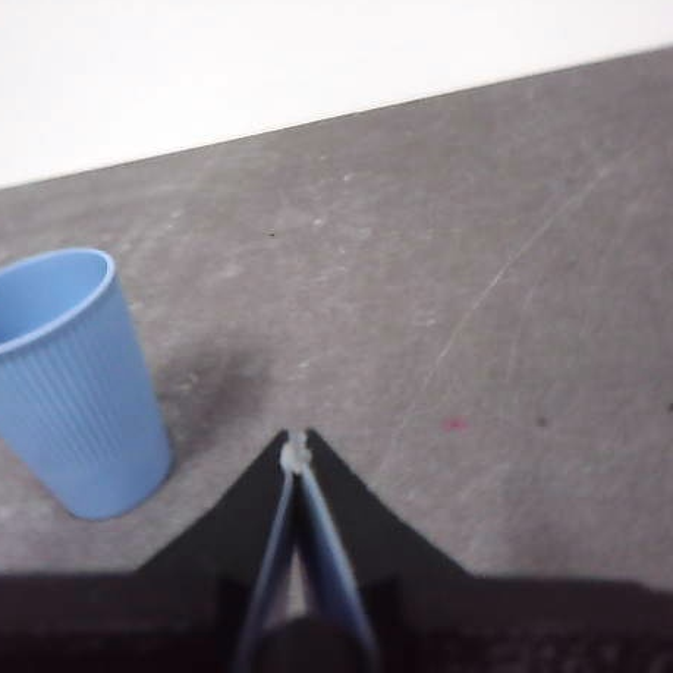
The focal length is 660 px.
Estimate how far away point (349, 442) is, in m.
0.31
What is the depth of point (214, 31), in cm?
69.2
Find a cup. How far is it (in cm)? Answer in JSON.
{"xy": [59, 380], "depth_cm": 26.1}
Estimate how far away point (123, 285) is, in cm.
51.3
